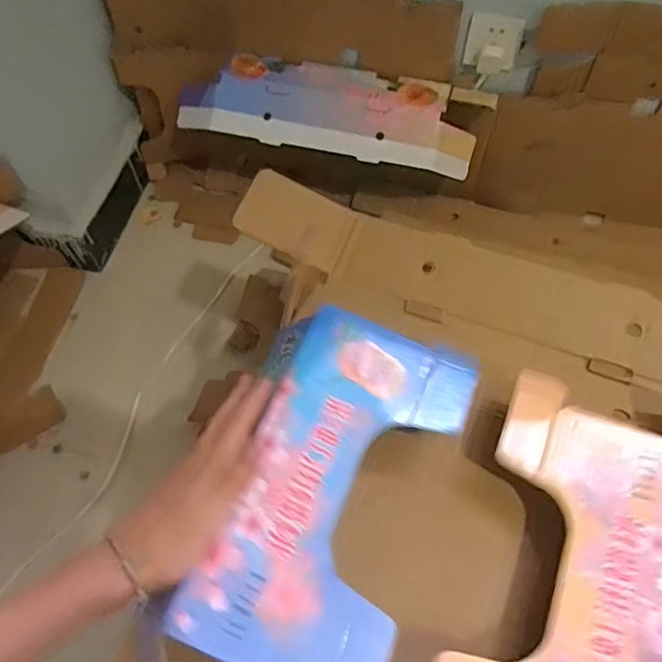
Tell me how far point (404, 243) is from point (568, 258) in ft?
1.959

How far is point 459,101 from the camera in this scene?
1.018 meters

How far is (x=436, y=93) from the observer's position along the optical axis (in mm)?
982

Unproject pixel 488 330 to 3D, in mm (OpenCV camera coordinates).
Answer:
(150, 0, 553)

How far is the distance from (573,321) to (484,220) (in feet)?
2.006

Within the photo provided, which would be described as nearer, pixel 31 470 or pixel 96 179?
pixel 31 470

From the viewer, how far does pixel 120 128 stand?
112.9 cm

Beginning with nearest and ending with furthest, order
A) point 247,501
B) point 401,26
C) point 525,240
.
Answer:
1. point 247,501
2. point 401,26
3. point 525,240

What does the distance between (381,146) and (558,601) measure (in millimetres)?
764

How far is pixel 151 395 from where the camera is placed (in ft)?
3.156

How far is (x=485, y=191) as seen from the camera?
3.658 ft

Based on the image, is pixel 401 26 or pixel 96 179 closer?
pixel 401 26

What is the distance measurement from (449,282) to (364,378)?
20.9cm

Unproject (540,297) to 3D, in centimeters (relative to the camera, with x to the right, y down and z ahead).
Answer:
(20.9, -3.4, 58.1)

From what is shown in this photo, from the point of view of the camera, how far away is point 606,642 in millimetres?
353

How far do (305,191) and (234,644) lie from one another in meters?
0.424

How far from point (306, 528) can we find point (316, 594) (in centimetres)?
3.9

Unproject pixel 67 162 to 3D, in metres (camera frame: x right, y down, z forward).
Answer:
(-0.488, -0.313, 1.082)

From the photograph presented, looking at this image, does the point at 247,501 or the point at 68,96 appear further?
the point at 68,96

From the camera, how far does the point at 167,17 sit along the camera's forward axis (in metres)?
1.031

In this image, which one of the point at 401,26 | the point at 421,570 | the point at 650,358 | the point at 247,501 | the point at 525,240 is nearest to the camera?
the point at 247,501

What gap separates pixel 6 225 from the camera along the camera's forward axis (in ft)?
2.809

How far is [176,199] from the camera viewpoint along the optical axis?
1.208m
